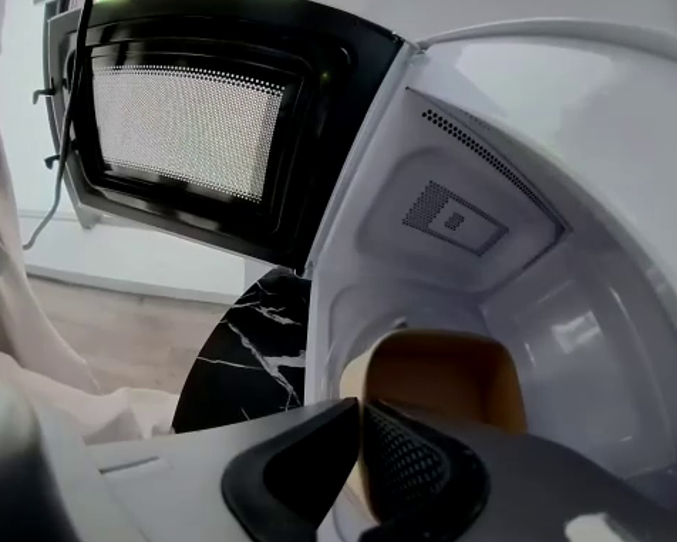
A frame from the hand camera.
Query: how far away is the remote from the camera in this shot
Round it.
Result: I can't find the remote in this picture.
Query: Checking: how far is the round black marble table from my camera right now? A rough figure will do.
Result: 195 mm
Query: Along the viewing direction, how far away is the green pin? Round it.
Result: I can't see the green pin here.
Query: Checking: how far is the surface at (178, 310) from my camera right now? A rough figure will do.
Result: 789 mm
